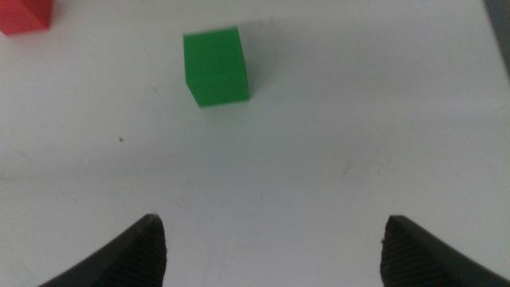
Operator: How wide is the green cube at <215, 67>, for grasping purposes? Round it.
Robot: Approximately 2 in.
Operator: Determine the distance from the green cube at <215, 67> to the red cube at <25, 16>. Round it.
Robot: Just about 9 in.
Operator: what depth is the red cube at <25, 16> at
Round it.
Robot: It's 15 in away.
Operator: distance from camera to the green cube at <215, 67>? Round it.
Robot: The depth is 13 in.
